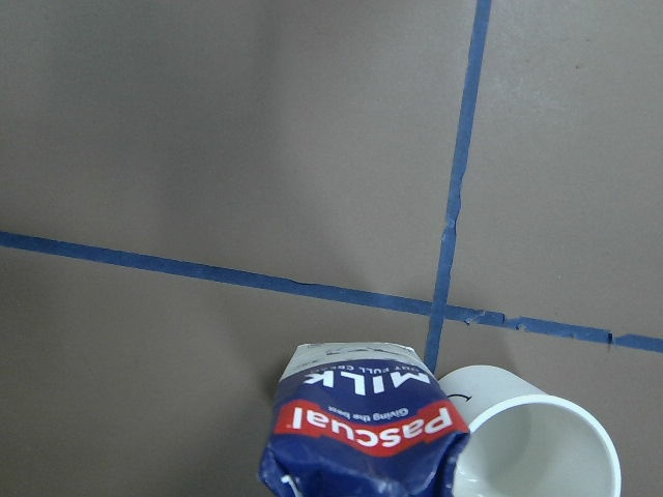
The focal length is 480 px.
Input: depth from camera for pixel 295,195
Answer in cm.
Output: Estimated at 32.7 centimeters.
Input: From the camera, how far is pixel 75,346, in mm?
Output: Around 318 millimeters.
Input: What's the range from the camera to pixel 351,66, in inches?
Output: Looks like 12.9 inches.
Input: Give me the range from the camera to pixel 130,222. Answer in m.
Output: 0.320 meters.
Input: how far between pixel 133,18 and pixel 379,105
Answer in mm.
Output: My estimate is 174 millimeters.
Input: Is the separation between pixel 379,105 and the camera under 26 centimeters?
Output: no
